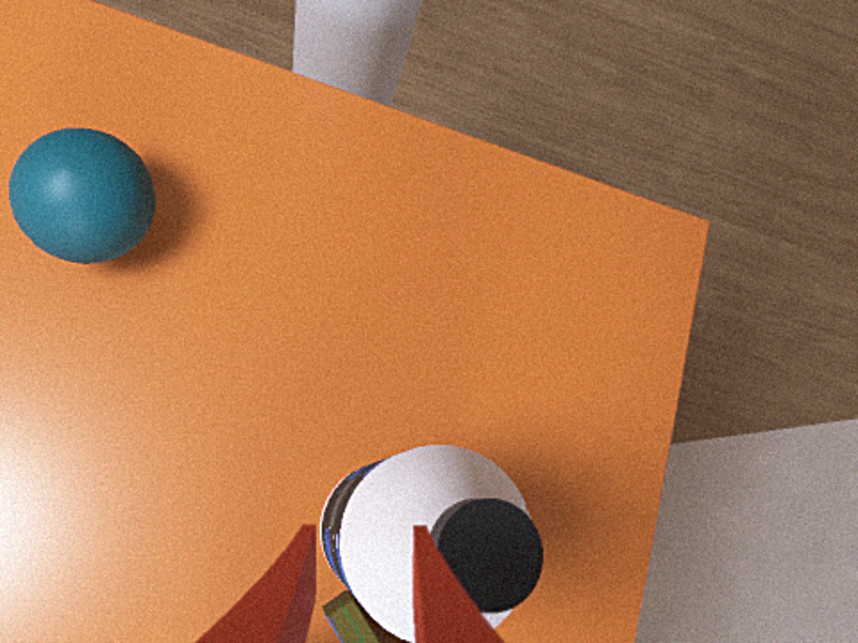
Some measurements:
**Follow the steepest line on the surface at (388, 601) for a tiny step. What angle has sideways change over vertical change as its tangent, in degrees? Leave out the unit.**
28

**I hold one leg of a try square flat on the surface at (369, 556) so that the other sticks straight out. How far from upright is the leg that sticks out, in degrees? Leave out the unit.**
62

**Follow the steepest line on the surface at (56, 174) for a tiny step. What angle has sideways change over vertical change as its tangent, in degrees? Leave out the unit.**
81

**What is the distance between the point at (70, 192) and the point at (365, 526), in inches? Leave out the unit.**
8.2

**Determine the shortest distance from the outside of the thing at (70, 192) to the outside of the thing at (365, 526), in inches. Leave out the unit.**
6.2

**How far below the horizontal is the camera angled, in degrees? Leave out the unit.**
72

